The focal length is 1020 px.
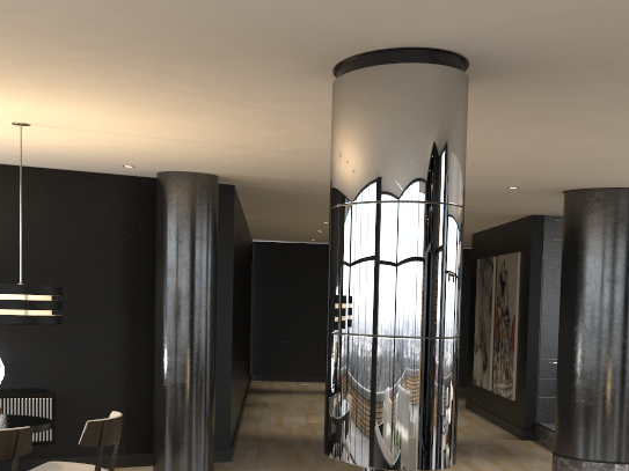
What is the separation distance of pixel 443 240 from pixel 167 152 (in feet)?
13.5

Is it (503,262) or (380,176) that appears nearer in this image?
(380,176)

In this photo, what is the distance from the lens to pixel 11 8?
429cm

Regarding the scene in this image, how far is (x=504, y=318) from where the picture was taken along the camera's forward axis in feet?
43.5

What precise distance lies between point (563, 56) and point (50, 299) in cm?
398

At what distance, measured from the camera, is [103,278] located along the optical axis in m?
9.71

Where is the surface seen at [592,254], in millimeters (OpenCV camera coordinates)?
(2552, 156, 9279)

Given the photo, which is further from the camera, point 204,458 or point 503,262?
point 503,262

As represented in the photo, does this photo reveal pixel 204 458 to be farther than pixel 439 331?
Yes

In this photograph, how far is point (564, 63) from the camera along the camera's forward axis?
4.66 m

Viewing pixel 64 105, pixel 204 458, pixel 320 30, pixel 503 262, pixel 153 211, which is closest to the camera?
pixel 320 30

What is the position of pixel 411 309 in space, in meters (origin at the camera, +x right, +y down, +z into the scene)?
(0.42, 0.32, 4.45)

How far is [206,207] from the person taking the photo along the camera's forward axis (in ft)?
31.0

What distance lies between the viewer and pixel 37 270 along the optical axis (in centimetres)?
948

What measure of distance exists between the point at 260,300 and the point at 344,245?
1559 centimetres

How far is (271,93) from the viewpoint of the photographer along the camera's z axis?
18.7ft

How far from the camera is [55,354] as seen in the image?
31.2 ft

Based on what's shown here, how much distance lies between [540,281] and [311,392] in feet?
21.8

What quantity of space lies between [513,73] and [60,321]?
3.62 m

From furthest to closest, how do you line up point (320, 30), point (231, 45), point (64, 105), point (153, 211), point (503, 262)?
point (503, 262)
point (153, 211)
point (64, 105)
point (231, 45)
point (320, 30)

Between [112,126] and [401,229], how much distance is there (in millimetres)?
3168

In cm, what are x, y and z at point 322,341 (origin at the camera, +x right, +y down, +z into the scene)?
(15, 210, 2022)

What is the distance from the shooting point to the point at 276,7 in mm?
4050
